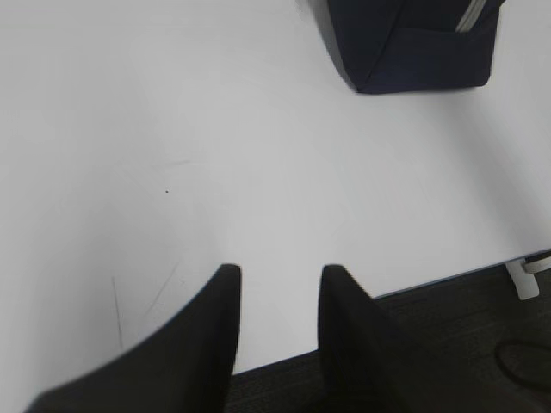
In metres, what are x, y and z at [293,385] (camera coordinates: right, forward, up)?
(0.039, 0.956, -0.432)

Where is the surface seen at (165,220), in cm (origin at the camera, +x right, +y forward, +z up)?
(-9.4, 36.1, -2.4)

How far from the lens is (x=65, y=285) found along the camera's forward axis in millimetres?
334

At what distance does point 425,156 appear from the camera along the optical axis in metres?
0.399

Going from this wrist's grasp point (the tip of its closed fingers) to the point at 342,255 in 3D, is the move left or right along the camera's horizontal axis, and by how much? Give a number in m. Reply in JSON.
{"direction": "right", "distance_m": 0.053}

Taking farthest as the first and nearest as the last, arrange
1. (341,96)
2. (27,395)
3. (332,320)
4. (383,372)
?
(341,96)
(27,395)
(332,320)
(383,372)

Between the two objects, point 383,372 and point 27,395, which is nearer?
point 383,372

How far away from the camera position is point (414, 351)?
0.248 ft

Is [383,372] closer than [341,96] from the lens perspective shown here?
Yes

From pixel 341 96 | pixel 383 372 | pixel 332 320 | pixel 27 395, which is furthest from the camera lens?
pixel 341 96

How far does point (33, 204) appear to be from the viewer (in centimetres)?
36.2

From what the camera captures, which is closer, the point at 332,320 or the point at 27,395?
the point at 332,320

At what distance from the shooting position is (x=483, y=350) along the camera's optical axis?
1092 millimetres

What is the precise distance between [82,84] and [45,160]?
0.286 ft

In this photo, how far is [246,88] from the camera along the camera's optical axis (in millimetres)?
426

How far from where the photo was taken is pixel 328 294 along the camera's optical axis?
104 mm

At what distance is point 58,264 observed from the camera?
0.341 metres

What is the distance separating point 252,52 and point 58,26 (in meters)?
0.207

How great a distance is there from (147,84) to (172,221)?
0.495 feet

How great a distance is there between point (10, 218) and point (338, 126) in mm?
300

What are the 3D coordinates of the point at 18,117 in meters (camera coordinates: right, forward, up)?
(-0.240, 0.399, 0.070)

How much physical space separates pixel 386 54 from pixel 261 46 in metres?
0.137

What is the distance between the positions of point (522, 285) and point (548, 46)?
2.857 ft

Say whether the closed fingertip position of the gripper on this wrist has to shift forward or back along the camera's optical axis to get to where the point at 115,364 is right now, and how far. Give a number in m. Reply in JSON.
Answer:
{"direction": "back", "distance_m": 0.053}

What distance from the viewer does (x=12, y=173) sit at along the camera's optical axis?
374 millimetres

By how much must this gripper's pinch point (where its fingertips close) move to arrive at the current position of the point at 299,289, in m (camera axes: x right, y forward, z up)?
(0.017, 0.220, -0.046)

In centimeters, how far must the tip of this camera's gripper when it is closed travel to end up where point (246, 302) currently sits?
22.2
